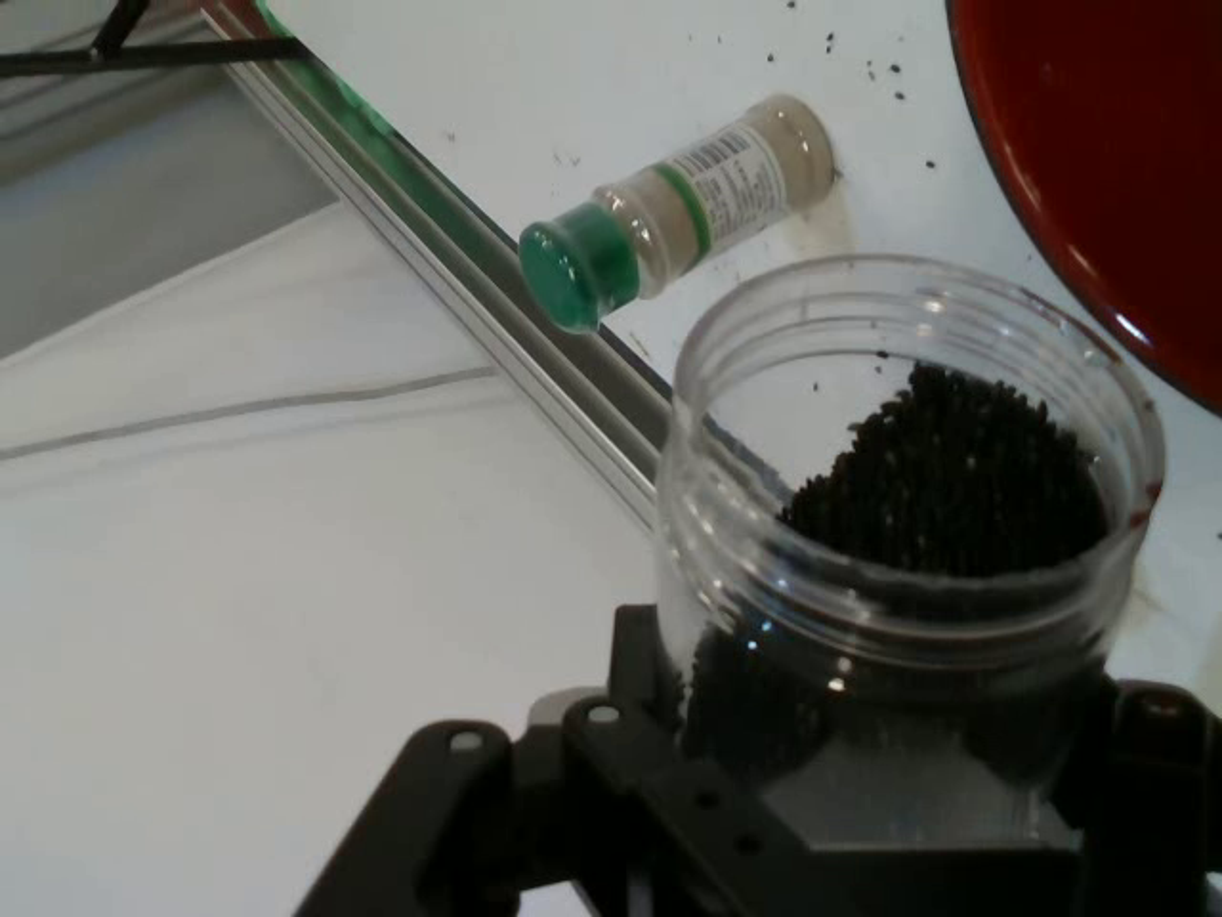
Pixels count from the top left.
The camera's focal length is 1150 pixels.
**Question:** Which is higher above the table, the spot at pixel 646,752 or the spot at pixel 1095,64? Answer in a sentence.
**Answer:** The one that's higher is the spot at pixel 646,752.

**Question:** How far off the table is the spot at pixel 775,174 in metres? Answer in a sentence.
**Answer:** Measured up from the table, the spot at pixel 775,174 is at 0.022 m.

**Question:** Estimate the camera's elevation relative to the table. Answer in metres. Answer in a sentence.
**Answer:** The camera is 0.223 m above the table.

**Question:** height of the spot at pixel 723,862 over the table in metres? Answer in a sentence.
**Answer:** The spot at pixel 723,862 is 0.204 m above the table.

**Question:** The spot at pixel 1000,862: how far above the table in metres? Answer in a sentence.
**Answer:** Measured up from the table, the spot at pixel 1000,862 is at 0.180 m.

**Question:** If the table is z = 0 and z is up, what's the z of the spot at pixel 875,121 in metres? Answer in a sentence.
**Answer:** Measured up from the table, the spot at pixel 875,121 is at 0.000 m.

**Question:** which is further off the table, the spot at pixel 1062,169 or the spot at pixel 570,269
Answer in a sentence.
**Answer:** The one that's higher is the spot at pixel 570,269.

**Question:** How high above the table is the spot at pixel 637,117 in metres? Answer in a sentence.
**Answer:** The spot at pixel 637,117 is 0.000 m above the table.

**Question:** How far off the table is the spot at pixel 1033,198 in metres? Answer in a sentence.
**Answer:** The spot at pixel 1033,198 is 0.058 m above the table.

